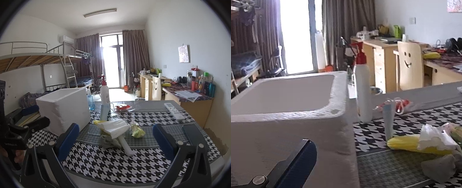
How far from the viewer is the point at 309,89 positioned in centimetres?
32.1

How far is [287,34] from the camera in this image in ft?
12.228

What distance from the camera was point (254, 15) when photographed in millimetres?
2622

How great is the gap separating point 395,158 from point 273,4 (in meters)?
3.908

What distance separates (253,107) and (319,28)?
3832 millimetres

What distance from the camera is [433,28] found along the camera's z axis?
1770mm

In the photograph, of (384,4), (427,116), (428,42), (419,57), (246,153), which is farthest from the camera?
(384,4)

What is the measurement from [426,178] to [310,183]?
0.610 ft

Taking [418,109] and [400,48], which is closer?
[418,109]

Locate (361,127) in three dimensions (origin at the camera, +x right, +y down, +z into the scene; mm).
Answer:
(35, 82, 449)

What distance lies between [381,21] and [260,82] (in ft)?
11.258

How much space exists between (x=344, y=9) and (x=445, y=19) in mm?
2495

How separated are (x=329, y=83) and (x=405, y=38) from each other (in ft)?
6.081

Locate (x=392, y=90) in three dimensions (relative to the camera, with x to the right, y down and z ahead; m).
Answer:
(0.524, -0.038, 2.030)

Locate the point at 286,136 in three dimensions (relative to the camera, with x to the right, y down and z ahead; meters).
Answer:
(-0.063, 0.042, 0.177)

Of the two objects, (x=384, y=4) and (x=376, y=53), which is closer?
(x=376, y=53)

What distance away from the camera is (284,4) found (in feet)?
11.502

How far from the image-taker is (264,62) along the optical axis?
3.545 m

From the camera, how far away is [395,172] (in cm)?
29.0

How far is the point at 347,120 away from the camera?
181 millimetres

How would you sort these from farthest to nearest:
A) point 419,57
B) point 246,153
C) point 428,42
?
point 428,42 → point 419,57 → point 246,153

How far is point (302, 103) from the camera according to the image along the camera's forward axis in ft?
1.079

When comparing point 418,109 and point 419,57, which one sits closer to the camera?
point 418,109
